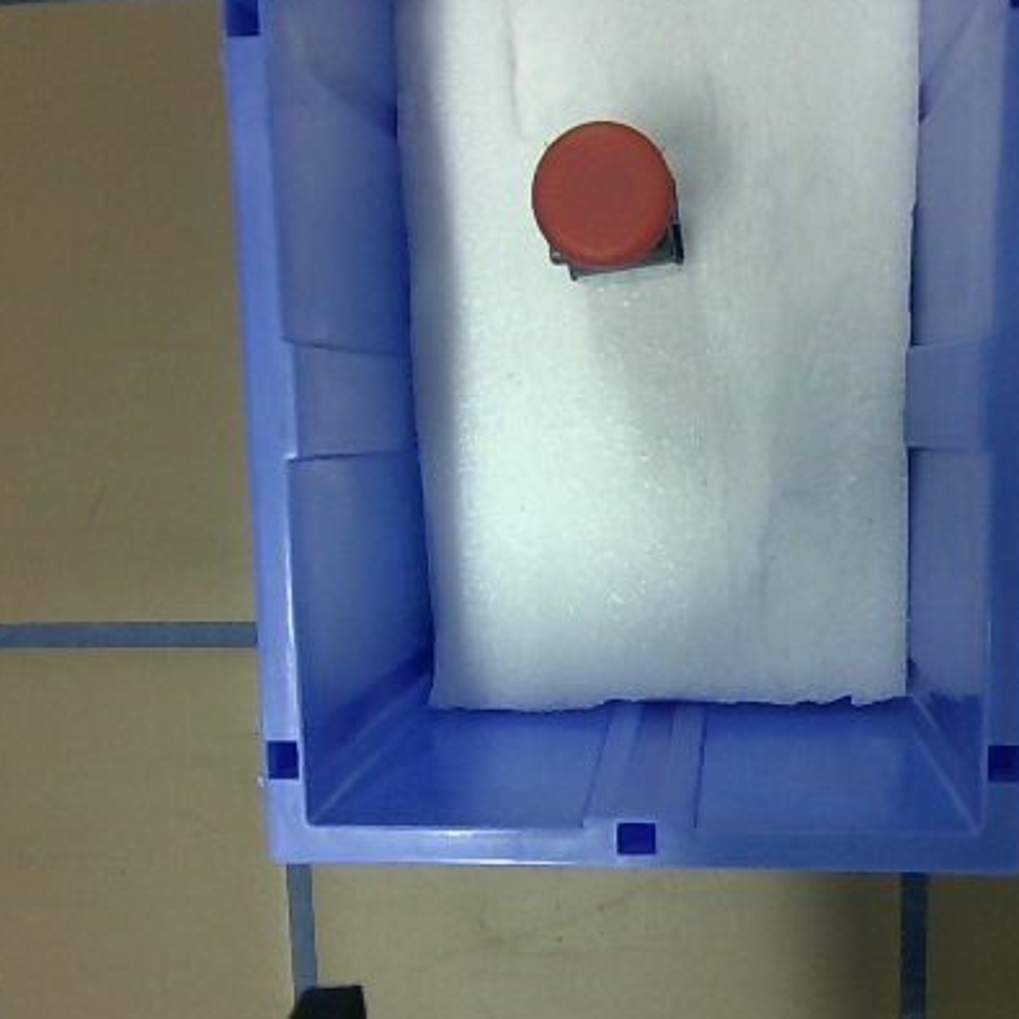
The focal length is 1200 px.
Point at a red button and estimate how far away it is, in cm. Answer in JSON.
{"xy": [604, 192], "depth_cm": 32.1}
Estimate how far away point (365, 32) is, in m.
0.37
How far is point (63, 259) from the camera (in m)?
0.44
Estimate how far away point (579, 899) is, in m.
0.46
